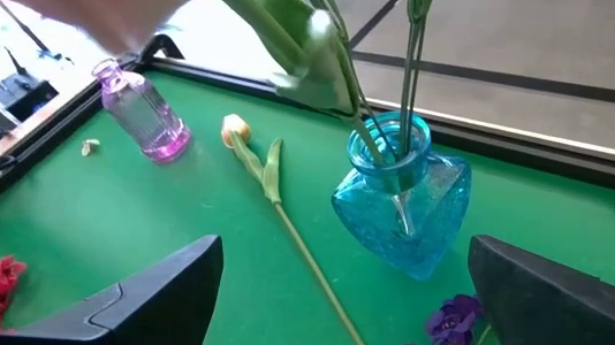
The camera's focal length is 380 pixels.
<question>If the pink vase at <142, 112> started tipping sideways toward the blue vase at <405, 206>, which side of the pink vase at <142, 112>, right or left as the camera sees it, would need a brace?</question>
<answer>right</answer>
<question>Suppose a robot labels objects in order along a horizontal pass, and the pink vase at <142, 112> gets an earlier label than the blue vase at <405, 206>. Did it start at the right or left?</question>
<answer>left</answer>
